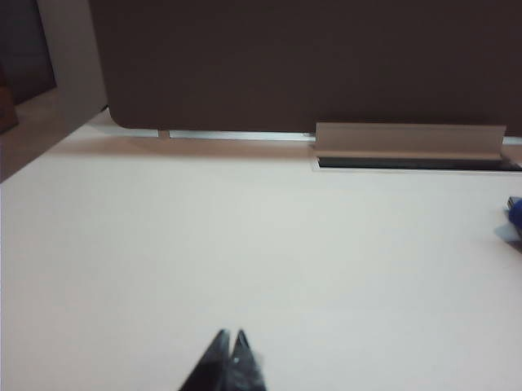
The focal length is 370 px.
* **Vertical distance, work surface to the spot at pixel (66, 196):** 0 millimeters
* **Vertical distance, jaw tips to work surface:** 189 millimeters
